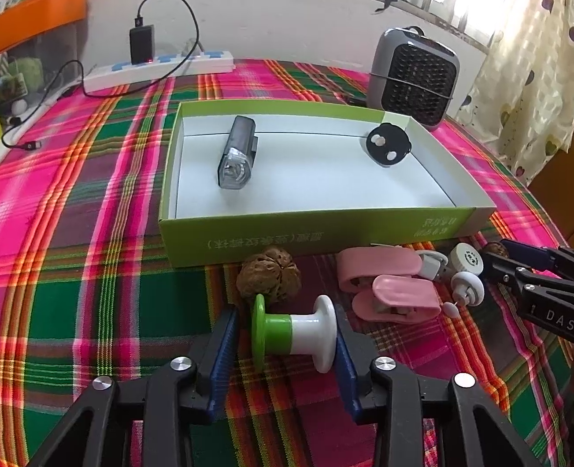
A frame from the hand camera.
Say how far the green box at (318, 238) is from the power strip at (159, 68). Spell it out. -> three hundred eighty-five millimetres
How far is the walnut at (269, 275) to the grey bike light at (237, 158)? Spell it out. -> eighty-three millimetres
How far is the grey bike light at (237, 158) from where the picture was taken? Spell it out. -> one hundred sixty-four millimetres
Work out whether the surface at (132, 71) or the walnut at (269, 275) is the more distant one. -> the surface at (132, 71)
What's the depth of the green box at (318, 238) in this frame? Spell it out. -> one hundred forty-four millimetres
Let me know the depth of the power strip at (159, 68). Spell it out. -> three hundred thirty-one millimetres
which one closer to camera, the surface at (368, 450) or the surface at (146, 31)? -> the surface at (368, 450)
